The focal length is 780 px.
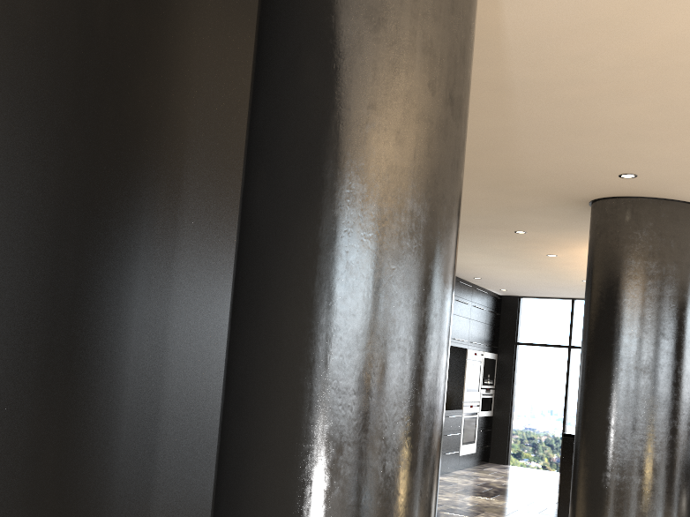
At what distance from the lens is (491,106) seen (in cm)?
366

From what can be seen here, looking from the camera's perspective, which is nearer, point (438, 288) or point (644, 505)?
point (438, 288)

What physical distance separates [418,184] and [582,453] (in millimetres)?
3807

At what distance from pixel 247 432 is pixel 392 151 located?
2.30ft

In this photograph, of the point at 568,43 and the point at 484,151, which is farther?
the point at 484,151

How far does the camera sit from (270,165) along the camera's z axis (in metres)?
1.80

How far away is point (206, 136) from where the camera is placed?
84.2 inches

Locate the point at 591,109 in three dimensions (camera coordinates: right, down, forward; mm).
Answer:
(1109, -664, 3595)

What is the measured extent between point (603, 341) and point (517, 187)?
1.14 m

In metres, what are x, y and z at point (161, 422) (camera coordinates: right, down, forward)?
(-0.45, 0.40, 1.89)

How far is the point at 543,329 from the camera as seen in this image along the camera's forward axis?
11.5 meters

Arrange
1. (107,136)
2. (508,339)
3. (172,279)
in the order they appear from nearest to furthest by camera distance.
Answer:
1. (107,136)
2. (172,279)
3. (508,339)

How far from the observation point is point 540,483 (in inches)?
376

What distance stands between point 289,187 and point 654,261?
12.8 feet

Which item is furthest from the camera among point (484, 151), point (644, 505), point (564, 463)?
point (564, 463)

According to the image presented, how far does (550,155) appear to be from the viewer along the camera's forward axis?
4.35 m

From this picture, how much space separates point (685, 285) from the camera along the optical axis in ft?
16.6

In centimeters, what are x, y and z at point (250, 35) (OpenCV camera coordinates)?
(-31, -71, 258)

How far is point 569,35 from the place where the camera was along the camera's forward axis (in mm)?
2872

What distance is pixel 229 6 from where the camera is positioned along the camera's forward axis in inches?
90.8

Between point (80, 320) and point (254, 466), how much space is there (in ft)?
1.73

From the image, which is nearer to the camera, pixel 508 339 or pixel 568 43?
pixel 568 43

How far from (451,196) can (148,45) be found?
75 cm
